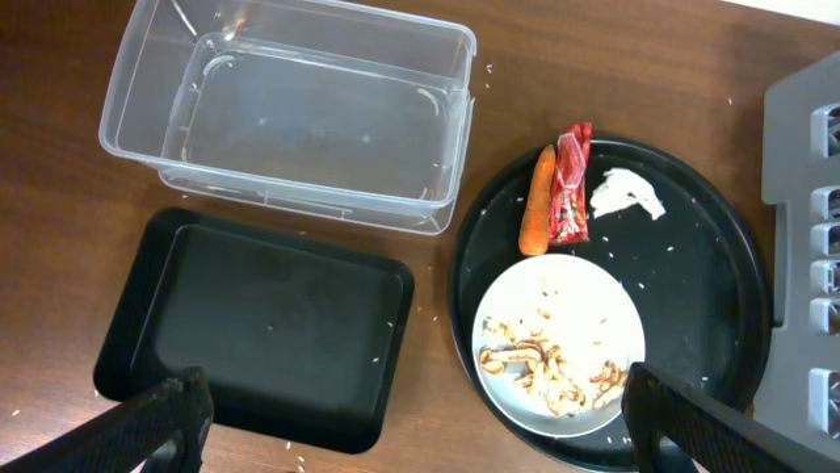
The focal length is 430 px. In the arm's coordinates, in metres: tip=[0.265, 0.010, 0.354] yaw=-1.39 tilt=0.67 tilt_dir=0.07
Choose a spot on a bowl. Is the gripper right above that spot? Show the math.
Bowl: pixel (593, 297)
Where the gripper would land: (390, 340)
Offset right in the picture ≈ 0.220 m
Offset up in the picture ≈ 0.046 m
Picture right, in the arm's axes = (cos(yaw), sin(yaw)) = (cos(-1.39), sin(-1.39)) = (0.180, -0.984)
Picture up, in the arm's axes = (-sin(yaw), cos(yaw)) = (0.984, 0.180)
Move = offset right × picture right + offset up × picture up = 0.220 × (0.180, -0.984) + 0.046 × (0.984, 0.180) = (0.085, -0.208) m
Goal = tip + move = (0.265, 0.010) + (0.085, -0.208) = (0.350, -0.198) m
Length of the move = √(0.085² + (-0.208)²) = 0.225 m
Lined up (within 0.02 m)? 0.225 ≥ 0.02, so no
